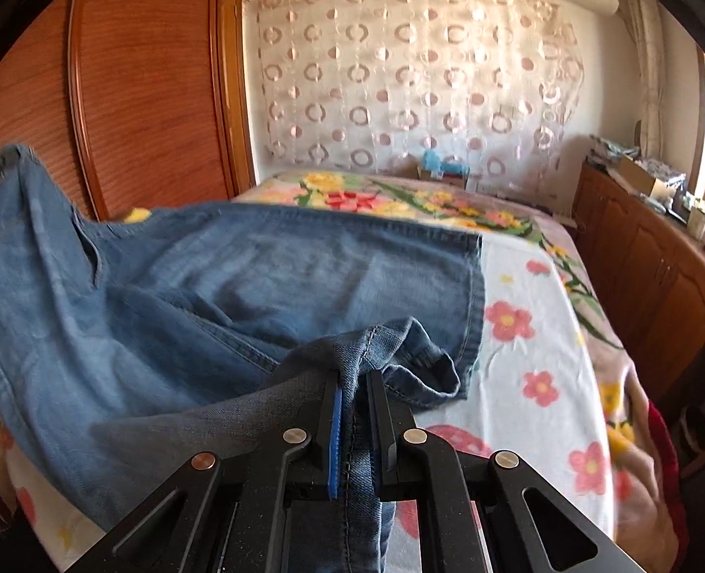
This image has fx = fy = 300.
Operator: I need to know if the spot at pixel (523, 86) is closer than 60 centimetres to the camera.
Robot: nope
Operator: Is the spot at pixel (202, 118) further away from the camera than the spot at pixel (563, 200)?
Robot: nope
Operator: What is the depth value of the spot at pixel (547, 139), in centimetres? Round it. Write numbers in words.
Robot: one hundred thirty-nine centimetres
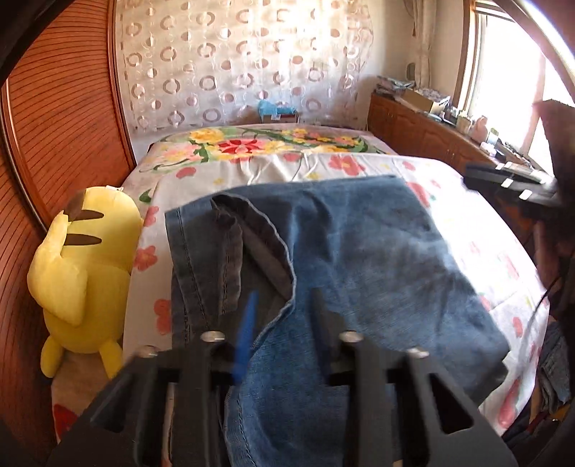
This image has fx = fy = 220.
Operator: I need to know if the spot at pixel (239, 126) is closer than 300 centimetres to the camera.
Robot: yep
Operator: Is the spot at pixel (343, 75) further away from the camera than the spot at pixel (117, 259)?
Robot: yep
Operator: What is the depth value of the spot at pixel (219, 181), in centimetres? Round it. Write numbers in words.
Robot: thirty centimetres
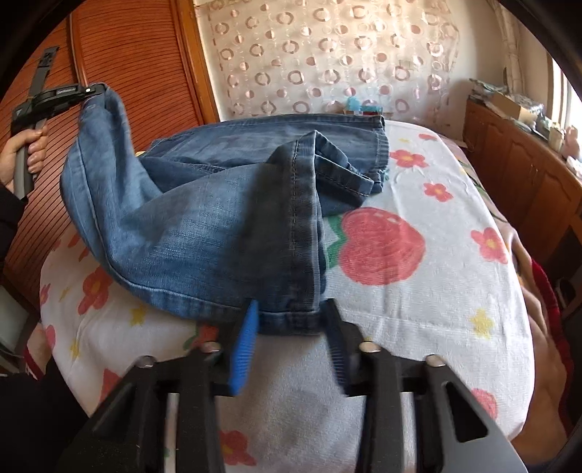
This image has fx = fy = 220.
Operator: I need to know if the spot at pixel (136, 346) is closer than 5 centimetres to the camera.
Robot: nope
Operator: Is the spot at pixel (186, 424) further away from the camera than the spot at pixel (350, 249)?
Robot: nope
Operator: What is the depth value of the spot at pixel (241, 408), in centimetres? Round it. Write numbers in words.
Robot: ten centimetres
